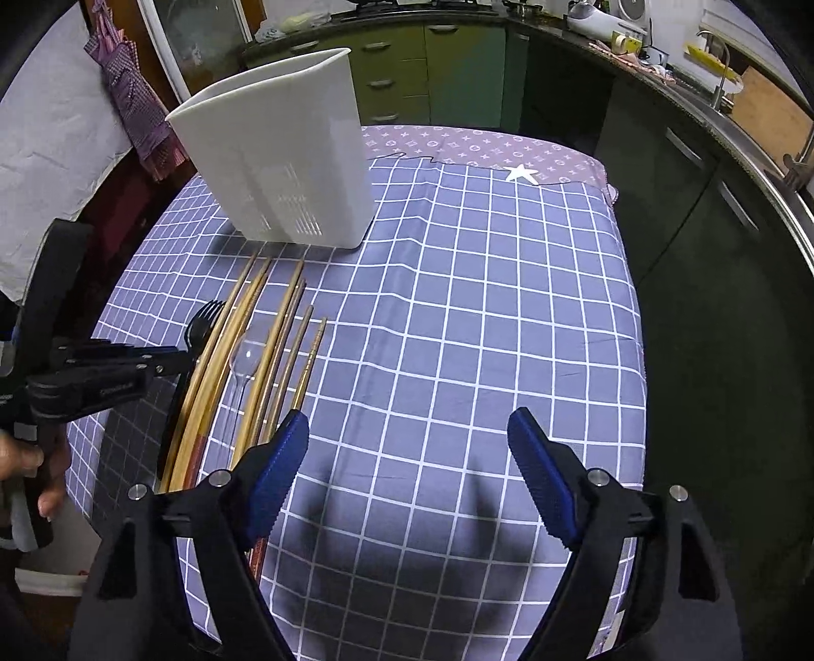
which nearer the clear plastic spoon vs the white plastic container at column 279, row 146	the white plastic container
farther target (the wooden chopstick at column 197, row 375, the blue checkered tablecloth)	the wooden chopstick
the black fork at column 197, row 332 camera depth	9 inches
